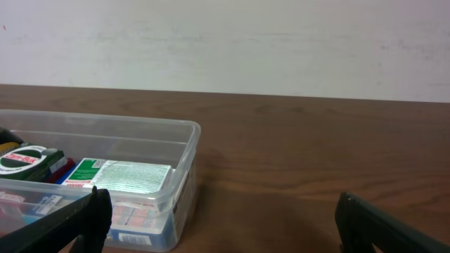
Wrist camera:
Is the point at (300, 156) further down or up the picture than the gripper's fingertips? up
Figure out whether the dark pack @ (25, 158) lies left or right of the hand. left
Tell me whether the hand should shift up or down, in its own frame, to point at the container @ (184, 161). down
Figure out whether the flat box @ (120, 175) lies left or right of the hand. left
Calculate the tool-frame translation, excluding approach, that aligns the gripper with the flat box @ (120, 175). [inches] left 4.7 inches, then down 3.6 inches
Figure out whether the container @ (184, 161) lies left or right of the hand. left
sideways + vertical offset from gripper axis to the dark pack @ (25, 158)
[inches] left 9.7 inches, then down 3.3 inches
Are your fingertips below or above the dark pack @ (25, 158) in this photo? below
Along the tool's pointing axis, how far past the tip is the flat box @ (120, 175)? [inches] 5.7 inches
